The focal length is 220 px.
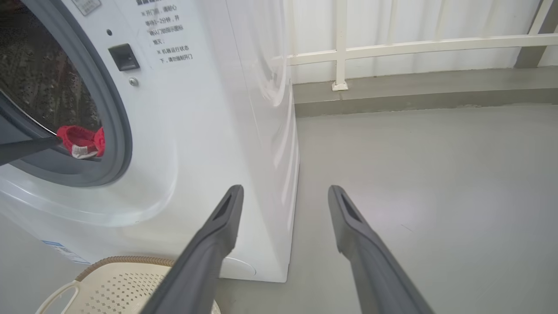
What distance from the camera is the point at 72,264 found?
0.611 m

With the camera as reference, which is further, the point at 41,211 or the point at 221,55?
the point at 41,211

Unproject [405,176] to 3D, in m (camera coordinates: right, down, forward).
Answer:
(0.405, 0.000, 0.678)

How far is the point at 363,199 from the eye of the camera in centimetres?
63.7

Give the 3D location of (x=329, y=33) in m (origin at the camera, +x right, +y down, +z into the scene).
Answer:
(0.235, -0.675, 0.989)

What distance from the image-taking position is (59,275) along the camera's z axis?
590mm

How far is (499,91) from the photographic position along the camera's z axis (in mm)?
854

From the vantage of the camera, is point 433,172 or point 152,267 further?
point 433,172

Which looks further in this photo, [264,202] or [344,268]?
[344,268]

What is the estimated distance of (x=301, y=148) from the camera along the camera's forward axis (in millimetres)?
893

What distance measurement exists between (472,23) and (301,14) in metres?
0.752

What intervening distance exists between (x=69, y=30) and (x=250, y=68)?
17.5 centimetres

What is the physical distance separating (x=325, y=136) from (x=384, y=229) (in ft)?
1.646

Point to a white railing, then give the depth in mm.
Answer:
(390, 46), 961 mm

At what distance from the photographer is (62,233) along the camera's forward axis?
445 mm

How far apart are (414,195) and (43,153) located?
2.834 ft

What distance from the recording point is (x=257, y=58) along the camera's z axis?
0.277m

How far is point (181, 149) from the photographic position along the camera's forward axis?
23.9cm
